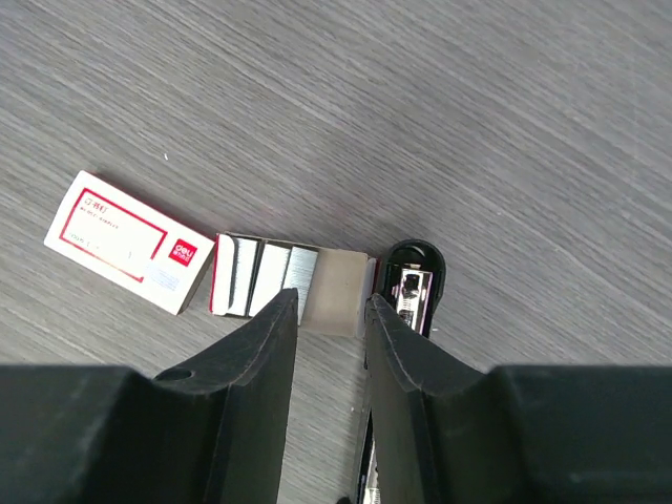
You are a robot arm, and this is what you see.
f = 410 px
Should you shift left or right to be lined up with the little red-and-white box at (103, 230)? left
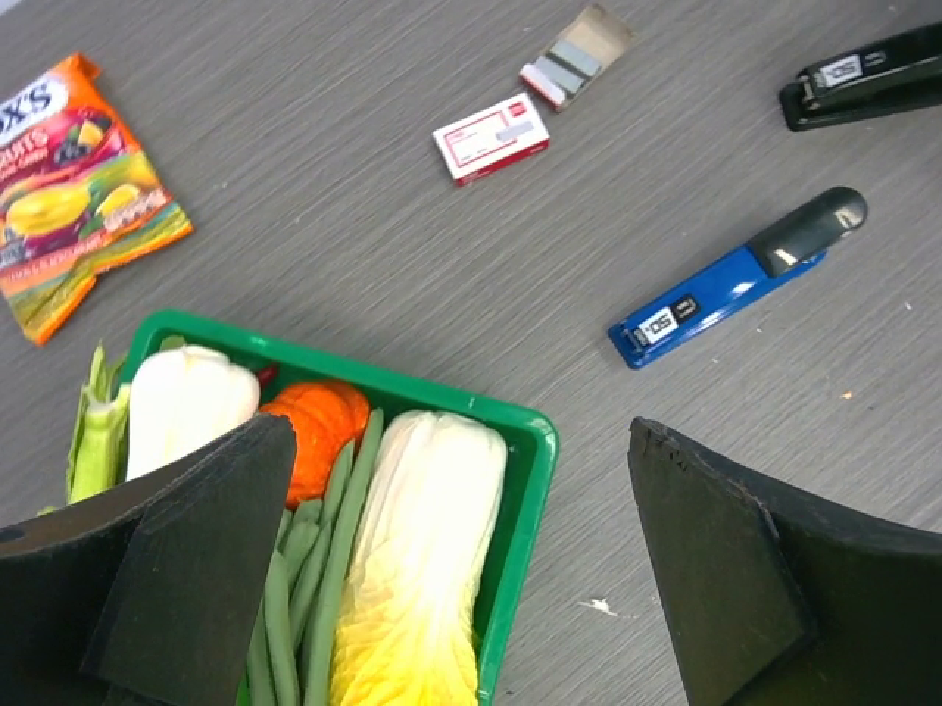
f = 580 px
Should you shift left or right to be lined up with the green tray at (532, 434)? right
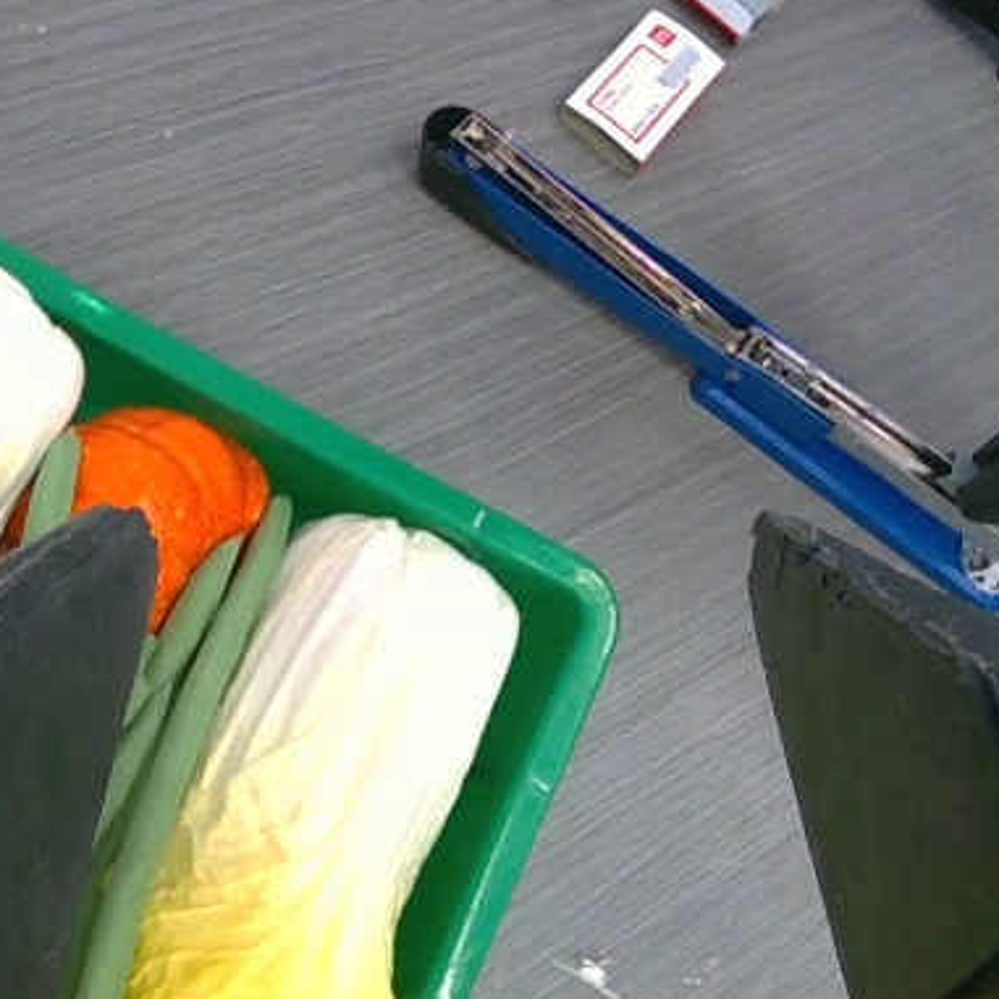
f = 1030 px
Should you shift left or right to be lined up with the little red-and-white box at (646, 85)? right
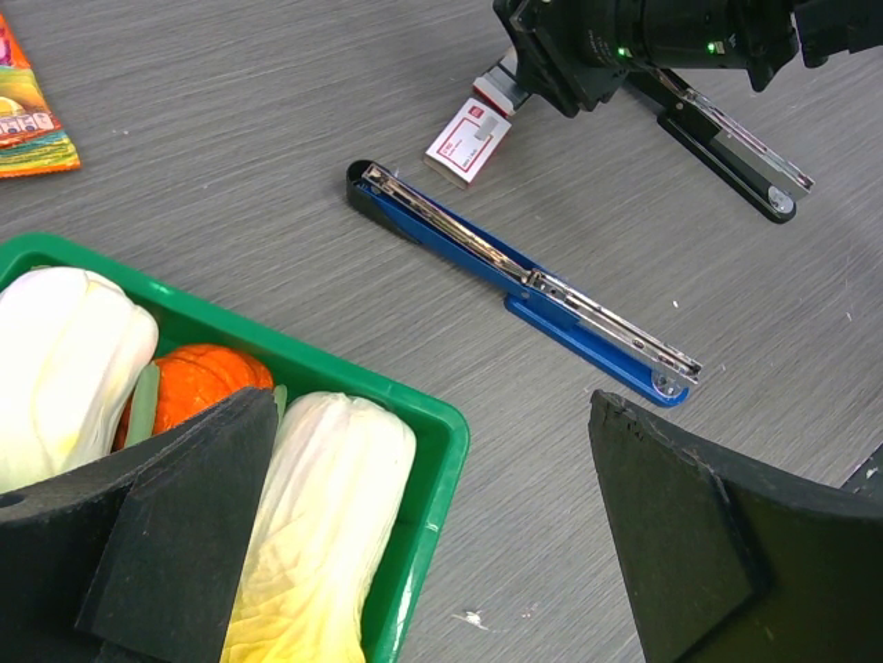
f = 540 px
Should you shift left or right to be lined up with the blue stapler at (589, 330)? right
